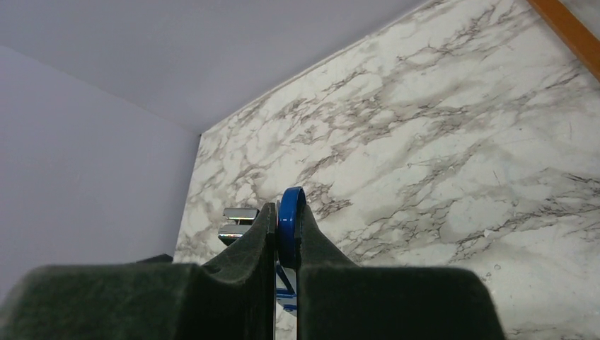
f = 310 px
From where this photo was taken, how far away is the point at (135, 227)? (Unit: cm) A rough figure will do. Roughly 79 cm from the viewpoint.
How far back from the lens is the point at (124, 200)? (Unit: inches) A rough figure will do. Around 31 in.
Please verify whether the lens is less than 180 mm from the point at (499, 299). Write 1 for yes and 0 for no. 0
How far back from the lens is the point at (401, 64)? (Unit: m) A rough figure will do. 0.51 m.
